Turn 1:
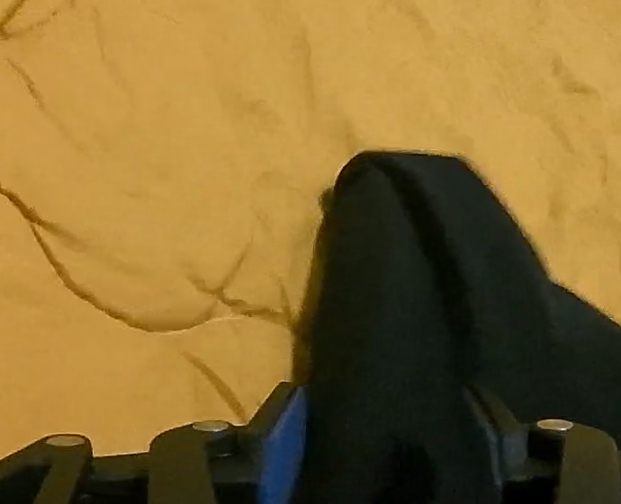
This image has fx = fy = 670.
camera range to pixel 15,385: 5.1 inches
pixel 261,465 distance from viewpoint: 3.8 inches
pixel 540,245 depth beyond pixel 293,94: 2.0 inches
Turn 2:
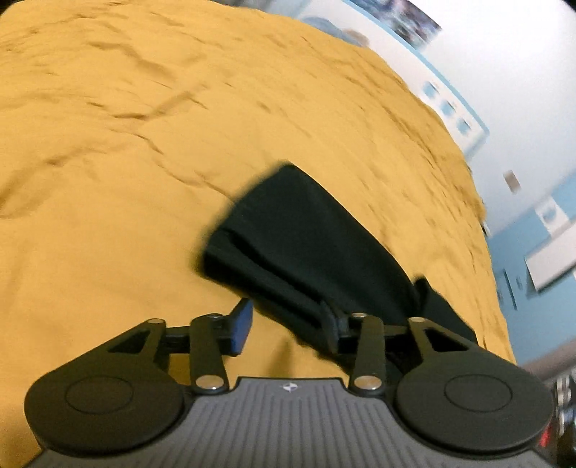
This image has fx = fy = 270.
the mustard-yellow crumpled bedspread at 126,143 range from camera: 7.8 inches
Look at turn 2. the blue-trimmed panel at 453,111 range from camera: 51.8 inches
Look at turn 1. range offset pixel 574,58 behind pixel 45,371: 13.7 inches
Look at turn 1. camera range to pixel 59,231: 6.3 inches
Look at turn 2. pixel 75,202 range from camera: 5.3 inches
